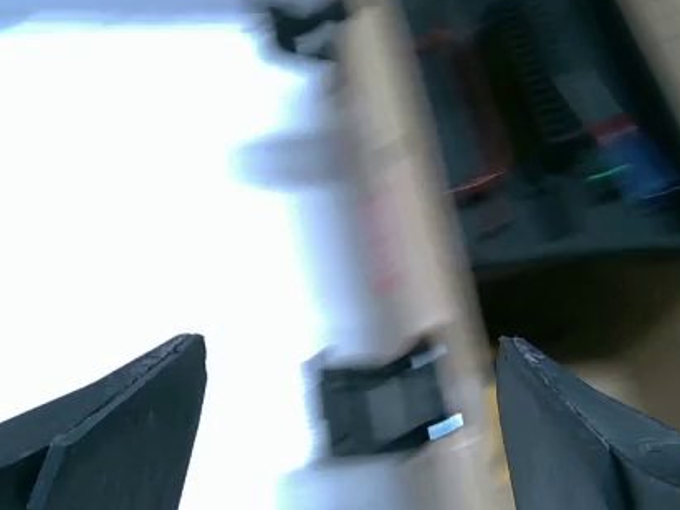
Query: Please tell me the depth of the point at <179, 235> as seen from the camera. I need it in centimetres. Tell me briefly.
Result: 50.1 centimetres, roughly.
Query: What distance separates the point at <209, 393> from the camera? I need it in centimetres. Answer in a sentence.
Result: It's about 44.9 centimetres away.
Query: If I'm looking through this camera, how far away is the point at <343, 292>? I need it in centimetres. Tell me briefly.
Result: Around 50.6 centimetres.
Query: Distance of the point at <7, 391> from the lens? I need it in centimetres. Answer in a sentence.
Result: Its depth is about 42.3 centimetres.
